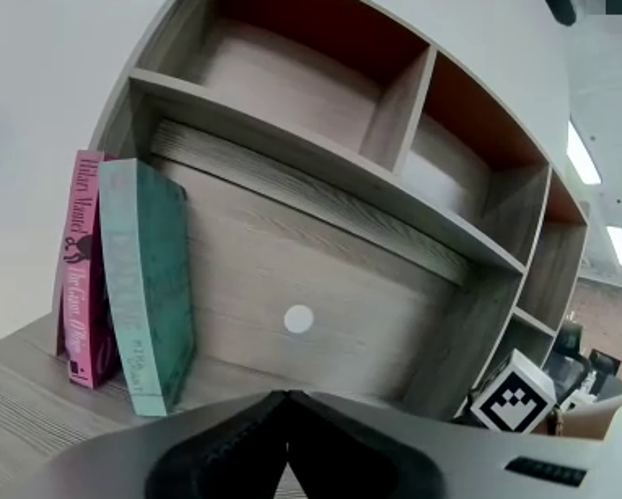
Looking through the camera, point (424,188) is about forty-four centimetres away.
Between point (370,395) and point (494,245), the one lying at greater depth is point (370,395).
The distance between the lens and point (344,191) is thirty-seven centimetres.
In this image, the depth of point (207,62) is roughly thirty-two centimetres.
